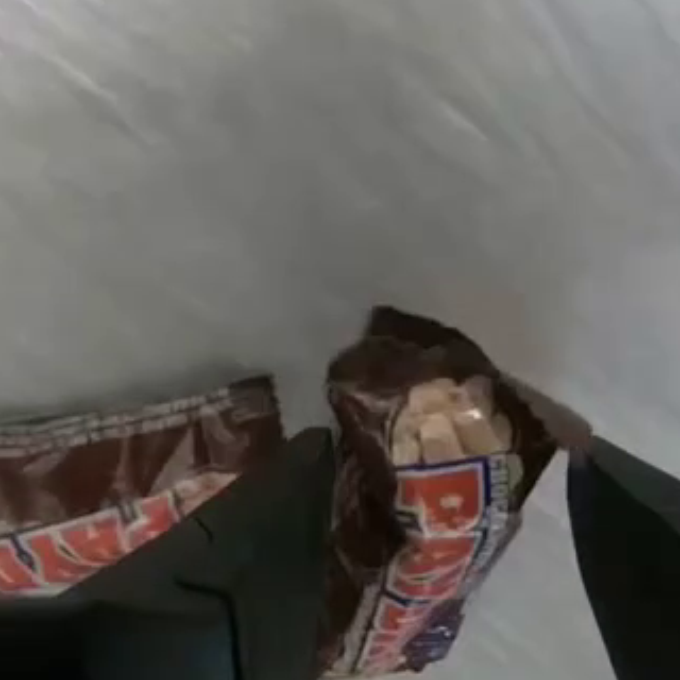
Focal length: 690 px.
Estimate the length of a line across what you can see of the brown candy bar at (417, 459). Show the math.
Physical size ≈ 4.9 cm
Edges: (326, 610), (484, 352)
Apparent size = √((484 − 326)² + (610 − 352)²) = 303 px
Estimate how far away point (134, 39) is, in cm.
9.0
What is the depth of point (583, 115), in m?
0.094
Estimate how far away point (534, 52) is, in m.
0.089
